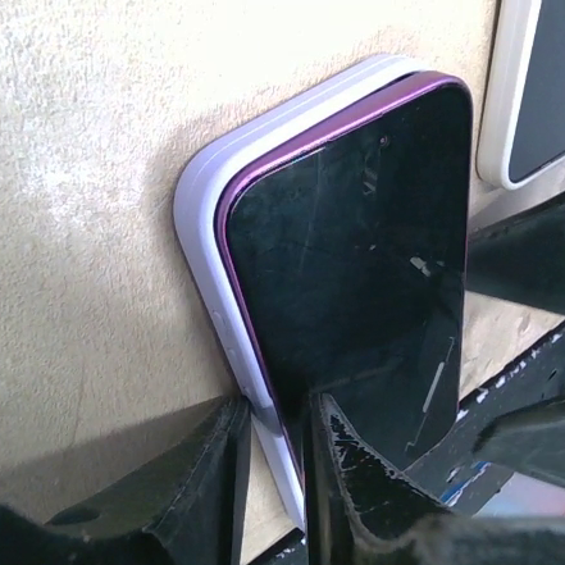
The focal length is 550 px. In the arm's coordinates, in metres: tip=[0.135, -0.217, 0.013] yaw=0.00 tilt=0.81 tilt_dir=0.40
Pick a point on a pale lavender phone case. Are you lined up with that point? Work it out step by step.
Pale lavender phone case: at (197, 218)
Going straight down, the gripper lands at: (277, 405)
Gap right in the picture ≈ -0.021 m
Gap up in the picture ≈ 0.060 m
Picture right, in the arm's axes = (cos(yaw), sin(yaw)) = (cos(0.00), sin(0.00)) = (1.000, 0.000)
Picture up, in the arm's axes = (-sin(yaw), cos(yaw)) = (0.000, 1.000)
Move = gap right * picture right + gap up * picture up = -0.021 * (1.000, 0.000) + 0.060 * (0.000, 1.000) = (-0.021, 0.060) m
Goal = tip + move = (0.135, -0.217) + (-0.021, 0.060) = (0.114, -0.157) m
Distance to move = sqrt((-0.021)^2 + 0.060^2) = 0.064 m
Lined up (within 0.02 m)? 0.064 >= 0.02, so no
